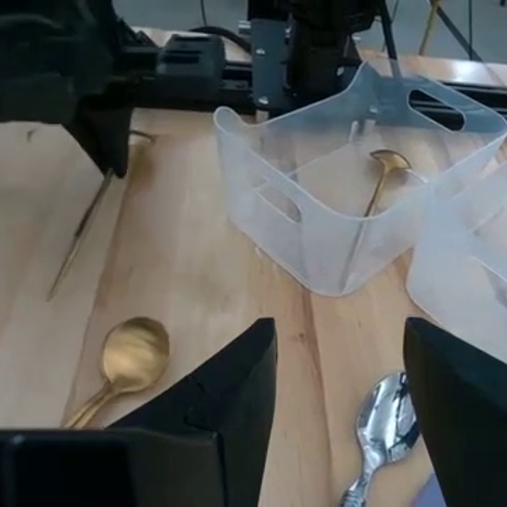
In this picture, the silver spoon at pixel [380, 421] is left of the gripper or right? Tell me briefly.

For the silver spoon at pixel [380, 421], it's right.

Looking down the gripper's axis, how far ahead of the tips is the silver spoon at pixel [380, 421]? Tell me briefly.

Approximately 10.4 centimetres.

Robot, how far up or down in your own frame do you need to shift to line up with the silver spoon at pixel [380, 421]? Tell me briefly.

Moving 11.5 centimetres down aligns it.

